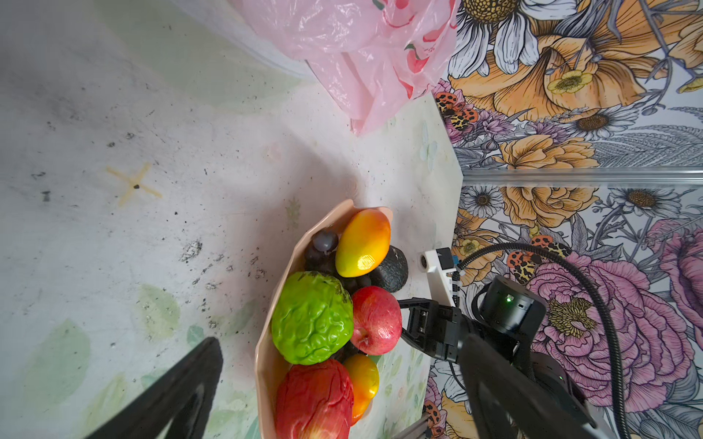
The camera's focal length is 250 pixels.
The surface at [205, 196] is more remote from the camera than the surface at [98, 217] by 48 millimetres.
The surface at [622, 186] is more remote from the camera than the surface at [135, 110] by 506 millimetres.
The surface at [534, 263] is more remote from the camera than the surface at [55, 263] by 578 millimetres.
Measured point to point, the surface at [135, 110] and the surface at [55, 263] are 98 millimetres apart.
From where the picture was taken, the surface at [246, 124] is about 227 millimetres away.
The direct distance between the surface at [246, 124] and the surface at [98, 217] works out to 125 millimetres.
